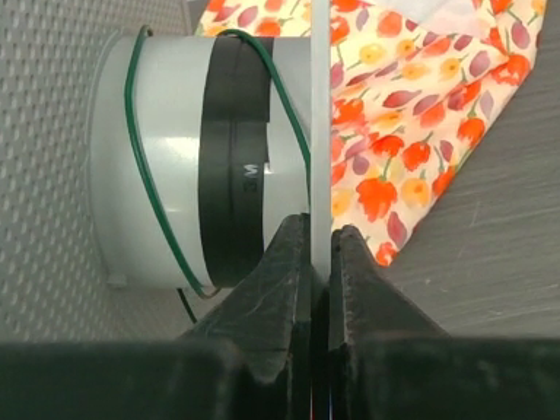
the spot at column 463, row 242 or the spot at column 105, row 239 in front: the spot at column 105, row 239
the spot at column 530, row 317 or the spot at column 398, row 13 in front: the spot at column 530, row 317
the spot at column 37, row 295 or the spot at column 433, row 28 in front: the spot at column 37, row 295
